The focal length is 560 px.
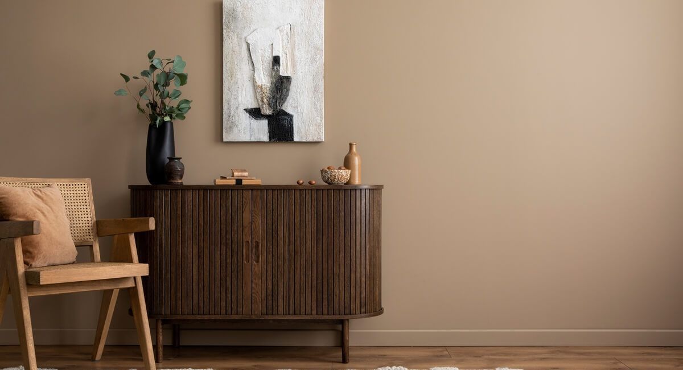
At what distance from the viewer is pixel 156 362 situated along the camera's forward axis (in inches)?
105

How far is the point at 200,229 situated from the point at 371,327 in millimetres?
1071

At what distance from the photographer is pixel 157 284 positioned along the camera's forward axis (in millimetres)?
2637

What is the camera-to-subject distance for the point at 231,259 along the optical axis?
2648mm

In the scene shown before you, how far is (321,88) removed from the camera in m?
3.02

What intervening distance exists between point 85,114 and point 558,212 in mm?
2639

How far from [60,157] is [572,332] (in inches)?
116

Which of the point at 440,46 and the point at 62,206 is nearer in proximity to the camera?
the point at 62,206

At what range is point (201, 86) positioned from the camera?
3043 mm

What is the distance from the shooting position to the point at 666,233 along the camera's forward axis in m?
3.01

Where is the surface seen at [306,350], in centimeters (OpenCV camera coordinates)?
(-18, 87, 292)

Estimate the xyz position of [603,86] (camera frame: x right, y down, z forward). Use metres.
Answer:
(1.43, -0.54, 3.03)

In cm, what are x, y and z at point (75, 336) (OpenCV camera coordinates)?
(-144, 82, 301)

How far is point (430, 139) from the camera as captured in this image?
3.03m

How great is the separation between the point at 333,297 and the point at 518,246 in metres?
1.09

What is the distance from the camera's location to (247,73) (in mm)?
3020

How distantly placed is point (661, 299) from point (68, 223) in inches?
120

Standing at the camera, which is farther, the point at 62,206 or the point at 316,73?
the point at 316,73

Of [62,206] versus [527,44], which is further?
[527,44]

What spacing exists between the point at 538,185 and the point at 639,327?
0.93m

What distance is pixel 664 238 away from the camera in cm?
301
